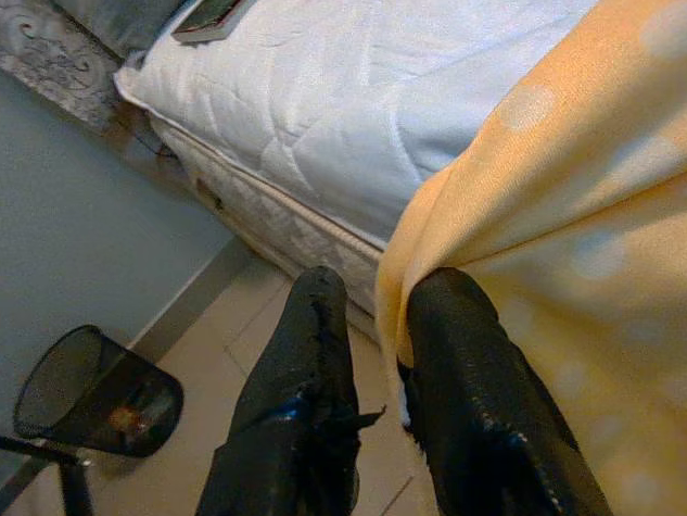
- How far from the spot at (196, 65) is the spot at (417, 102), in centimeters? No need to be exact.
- 43 centimeters
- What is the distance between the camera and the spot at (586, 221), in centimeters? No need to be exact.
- 9 centimeters
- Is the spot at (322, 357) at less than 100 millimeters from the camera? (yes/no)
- yes
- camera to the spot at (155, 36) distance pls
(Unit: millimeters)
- 732 millimeters
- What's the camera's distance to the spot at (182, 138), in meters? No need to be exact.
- 0.64 meters
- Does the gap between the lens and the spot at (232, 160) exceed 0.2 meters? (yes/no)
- yes
